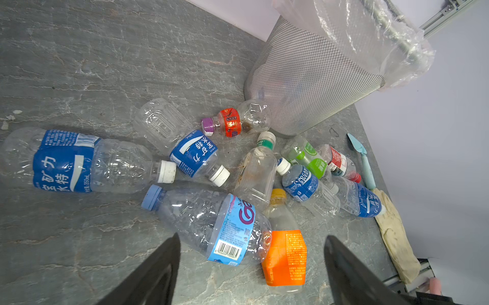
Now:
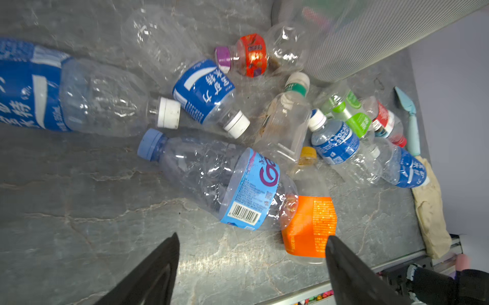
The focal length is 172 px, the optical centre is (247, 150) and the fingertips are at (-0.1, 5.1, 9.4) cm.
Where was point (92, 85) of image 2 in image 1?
[114, 157]
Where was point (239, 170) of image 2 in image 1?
[222, 212]
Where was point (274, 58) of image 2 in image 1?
[247, 123]
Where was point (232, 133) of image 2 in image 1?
[216, 182]
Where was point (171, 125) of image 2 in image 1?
[168, 181]
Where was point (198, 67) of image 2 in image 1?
[190, 137]
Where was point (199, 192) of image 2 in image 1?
[190, 234]
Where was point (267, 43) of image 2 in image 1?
[240, 113]
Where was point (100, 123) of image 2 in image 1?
[116, 184]
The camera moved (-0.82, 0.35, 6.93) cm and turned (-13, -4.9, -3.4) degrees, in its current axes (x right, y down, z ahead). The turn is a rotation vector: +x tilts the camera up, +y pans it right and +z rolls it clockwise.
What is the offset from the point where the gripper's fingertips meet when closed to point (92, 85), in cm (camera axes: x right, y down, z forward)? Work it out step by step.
Match in image 1: (114, 157)
Lens distortion: small
With the camera's turn undone = (114, 157) rotated by (13, 4.9, 3.4) degrees = (135, 111)
Disparity in x = 135 - 92 = 43 px
Pixels from centre = 135 - 247 = -112 px
Depth = (focal length · move right - pixels from centre · move ahead) / disparity = (172 · (-0.82) - (-112) · 6.93) / 43 = (-141.04 - (-776.16)) / 43 = 635.12 / 43 = 14.8 cm
Right of the camera ≈ -13.4 cm
Down from the camera ≈ -5.2 cm
From the fingertips = (right, down, depth) - fingertips = (-13.4, -5.2, 14.8) - (-0.1, 5.1, 9.4) = (-13.3, -10.3, 5.4) cm
Between the fingers? no
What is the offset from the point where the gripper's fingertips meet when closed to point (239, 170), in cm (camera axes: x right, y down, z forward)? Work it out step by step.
Match in image 1: (222, 212)
Lens distortion: small
With the camera's turn undone = (222, 212) rotated by (13, 4.9, 3.4) degrees = (236, 169)
Disparity in x = 236 - 239 = -3 px, too small to triangulate
Estimated depth ≈ 20.3 cm
Right of the camera ≈ -1.0 cm
Down from the camera ≈ 2.2 cm
From the fingertips = (right, down, depth) - fingertips = (-1.0, 2.2, 20.3) - (-0.1, 5.1, 9.4) = (-0.9, -2.9, 10.9) cm
Between the fingers? no
